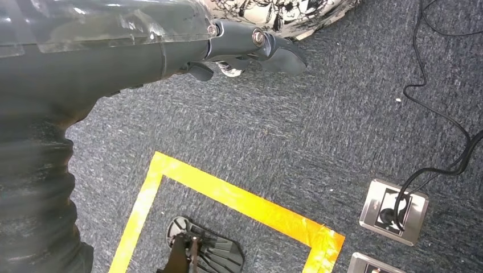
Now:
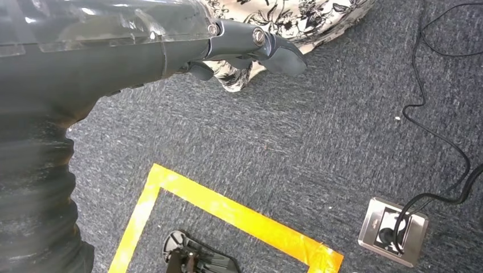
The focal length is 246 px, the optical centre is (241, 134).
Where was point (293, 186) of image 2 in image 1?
[295, 170]
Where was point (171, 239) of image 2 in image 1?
[174, 224]
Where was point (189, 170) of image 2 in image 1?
[191, 157]
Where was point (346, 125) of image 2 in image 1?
[347, 109]
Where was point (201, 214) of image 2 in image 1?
[204, 200]
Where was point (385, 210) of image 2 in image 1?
[386, 191]
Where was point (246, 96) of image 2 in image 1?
[247, 82]
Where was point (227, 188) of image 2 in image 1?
[229, 174]
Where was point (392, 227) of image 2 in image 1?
[392, 207]
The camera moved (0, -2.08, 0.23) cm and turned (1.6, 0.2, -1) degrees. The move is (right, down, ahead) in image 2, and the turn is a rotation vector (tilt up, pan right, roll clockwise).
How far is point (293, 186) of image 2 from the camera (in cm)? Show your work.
Same point in image 1: (295, 170)
Lens distortion: small
With the camera's turn undone = (295, 170) rotated by (-1.6, -0.2, 1) degrees = (294, 178)
Shift in y = 178 - 186 = -8 px, too small to triangulate
Estimated depth ≈ 61.7 cm
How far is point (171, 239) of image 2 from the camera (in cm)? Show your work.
Same point in image 1: (174, 224)
Lens distortion: small
With the camera's turn undone = (174, 224) rotated by (-1.6, -0.2, 1) degrees = (171, 231)
Shift in y = 231 - 239 = -8 px, too small to triangulate
Estimated depth ≈ 67.3 cm
